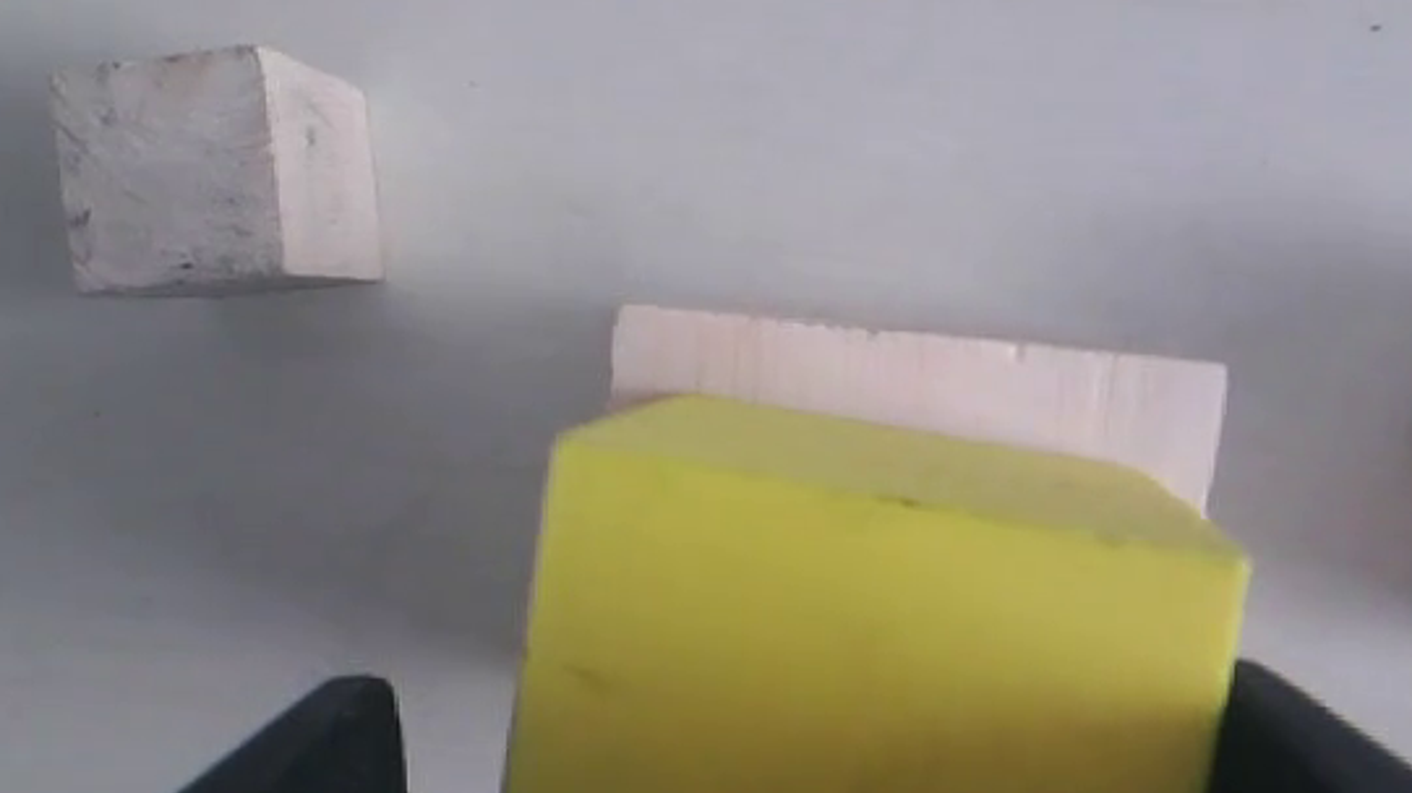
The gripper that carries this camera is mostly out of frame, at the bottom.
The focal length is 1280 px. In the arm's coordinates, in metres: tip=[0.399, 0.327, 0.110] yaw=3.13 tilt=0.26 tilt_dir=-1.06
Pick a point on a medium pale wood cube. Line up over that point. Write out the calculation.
Medium pale wood cube: at (1144, 416)
Going straight down, the gripper lands at: (794, 769)
Offset right in the image ≈ 0.039 m
Offset up in the image ≈ 0.028 m
Image right, in the arm's axes = (cos(yaw), sin(yaw)) = (cos(3.13), sin(3.13)) = (-1.000, 0.012)
Image up, in the arm's axes = (-sin(yaw), cos(yaw)) = (-0.012, -1.000)
Move = offset right · image right + offset up · image up = 0.039 · (-1.000, 0.012) + 0.028 · (-0.012, -1.000) = (-0.039, -0.028) m
Target = tip + move = (0.399, 0.327) + (-0.039, -0.028) = (0.360, 0.299) m
Distance to move = √((-0.039)² + (-0.028)²) = 0.048 m
Lined up already (within 0.02 m)? 0.048 ≥ 0.02, so no
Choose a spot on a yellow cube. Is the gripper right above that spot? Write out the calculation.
Yellow cube: at (873, 692)
Going straight down, the gripper lands at: (794, 769)
Offset right in the image ≈ 0.007 m
Offset up in the image ≈ 0.011 m
Image right, in the arm's axes = (cos(yaw), sin(yaw)) = (cos(3.13), sin(3.13)) = (-1.000, 0.012)
Image up, in the arm's axes = (-sin(yaw), cos(yaw)) = (-0.012, -1.000)
Move = offset right · image right + offset up · image up = 0.007 · (-1.000, 0.012) + 0.011 · (-0.012, -1.000) = (-0.007, -0.011) m
Target = tip + move = (0.399, 0.327) + (-0.007, -0.011) = (0.392, 0.316) m
Distance to move = √((-0.007)² + (-0.011)²) = 0.013 m
Lined up (within 0.02 m)? 0.013 < 0.02, so yes
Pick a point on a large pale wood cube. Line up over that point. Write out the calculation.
Large pale wood cube: at (217, 168)
Going straight down, the gripper lands at: (794, 769)
Offset right in the image ≈ -0.109 m
Offset up in the image ≈ 0.059 m
Image right, in the arm's axes = (cos(yaw), sin(yaw)) = (cos(3.13), sin(3.13)) = (-1.000, 0.012)
Image up, in the arm's axes = (-sin(yaw), cos(yaw)) = (-0.012, -1.000)
Move = offset right · image right + offset up · image up = -0.109 · (-1.000, 0.012) + 0.059 · (-0.012, -1.000) = (0.108, -0.060) m
Target = tip + move = (0.399, 0.327) + (0.108, -0.060) = (0.507, 0.267) m
Distance to move = √(0.108² + (-0.060)²) = 0.124 m
Lined up already (within 0.02 m)? 0.124 ≥ 0.02, so no
